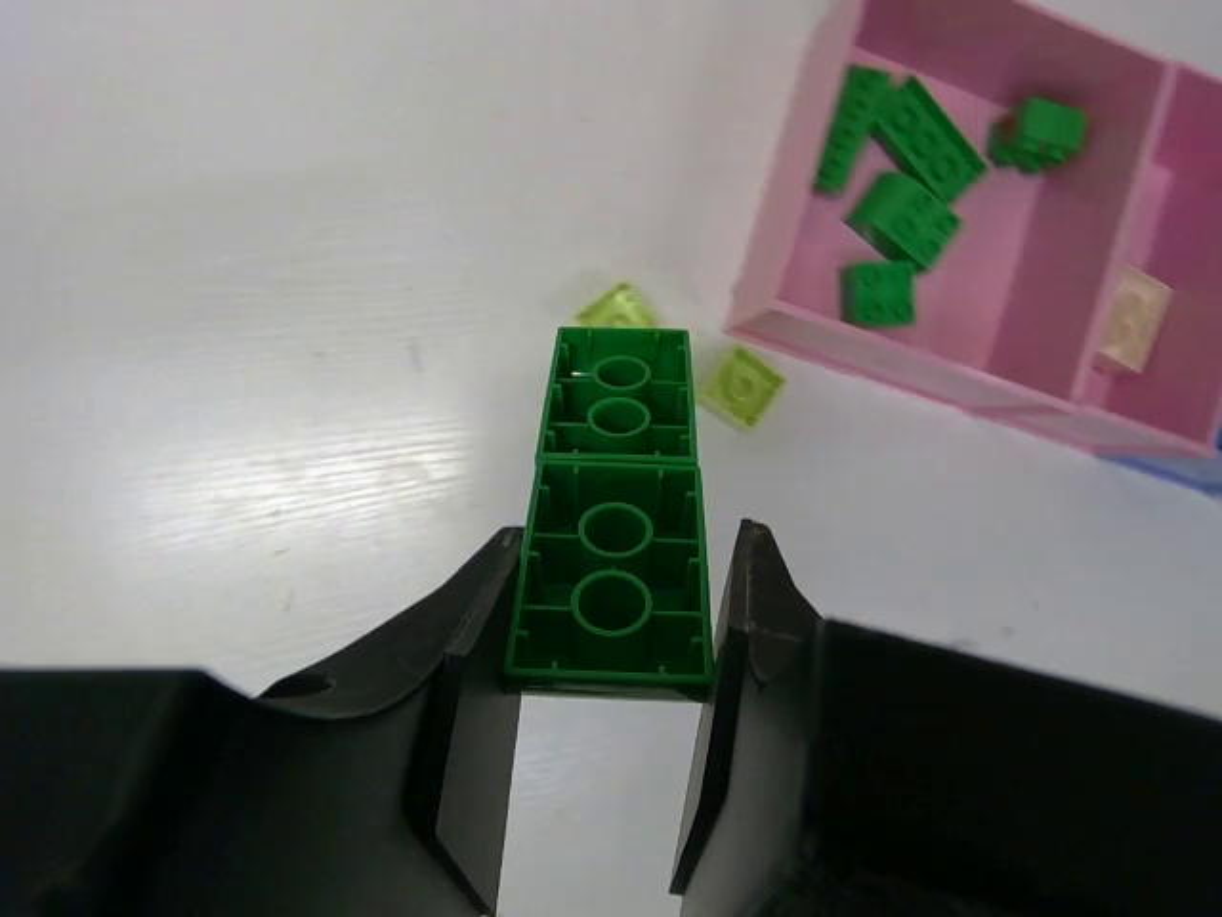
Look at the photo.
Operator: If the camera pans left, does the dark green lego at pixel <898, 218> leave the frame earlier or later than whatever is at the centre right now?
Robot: earlier
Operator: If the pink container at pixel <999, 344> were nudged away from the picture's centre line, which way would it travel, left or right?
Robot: right
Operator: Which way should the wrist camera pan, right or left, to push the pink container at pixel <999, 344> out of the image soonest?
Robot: left
